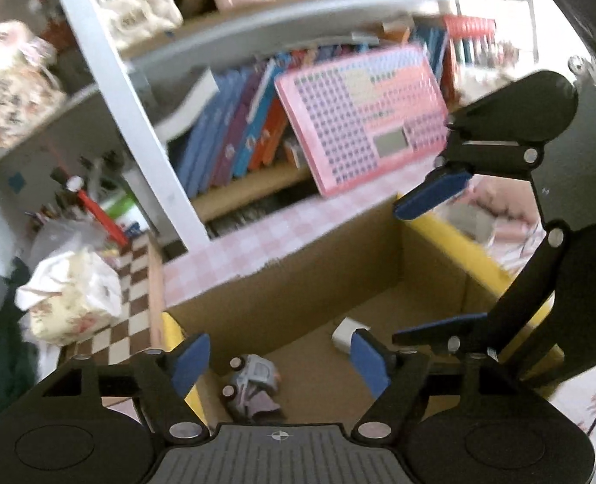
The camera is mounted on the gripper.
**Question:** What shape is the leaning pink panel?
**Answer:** It is rectangular with rounded corners.

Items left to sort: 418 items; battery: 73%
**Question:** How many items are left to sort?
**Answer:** There are 418 items left to sort.

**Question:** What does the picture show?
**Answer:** It shows a black gripper with blue pads over an open cardboard box, with a bookshelf behind it.

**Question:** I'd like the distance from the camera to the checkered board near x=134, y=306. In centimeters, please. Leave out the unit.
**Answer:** 36.3

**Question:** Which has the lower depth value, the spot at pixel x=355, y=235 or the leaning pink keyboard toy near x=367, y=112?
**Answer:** spot at pixel x=355, y=235

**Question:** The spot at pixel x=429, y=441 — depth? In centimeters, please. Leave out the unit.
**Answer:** 5.2

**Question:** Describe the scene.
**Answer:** An open cardboard box with yellow outer sides sits on a surface with a pink checked cover, holding a small grey toy-like object and a small white block. Behind it, a pink panel leans against a shelf of books, with assorted clutter to the left. Black gripper parts with blue pads fill the foreground.

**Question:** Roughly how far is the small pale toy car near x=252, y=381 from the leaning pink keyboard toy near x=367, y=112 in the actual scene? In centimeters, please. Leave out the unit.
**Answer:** 45.3

